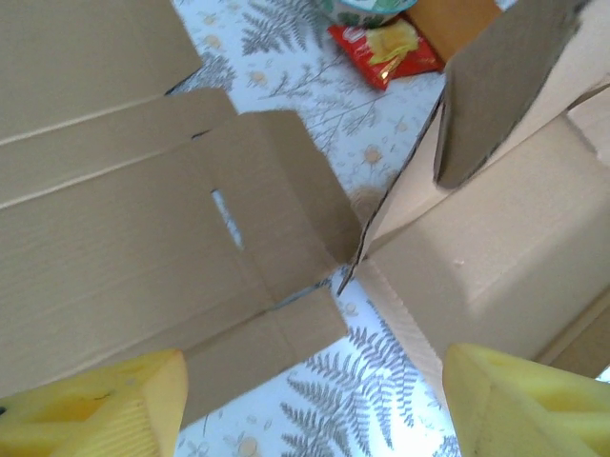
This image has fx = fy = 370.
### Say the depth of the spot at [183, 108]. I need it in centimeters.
32.7 cm

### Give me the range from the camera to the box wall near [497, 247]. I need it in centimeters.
32.8 cm

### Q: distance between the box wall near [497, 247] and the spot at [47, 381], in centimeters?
36.3 cm

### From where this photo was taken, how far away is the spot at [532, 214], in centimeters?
33.9 cm

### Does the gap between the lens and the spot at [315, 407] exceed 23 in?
no

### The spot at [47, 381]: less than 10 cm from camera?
no

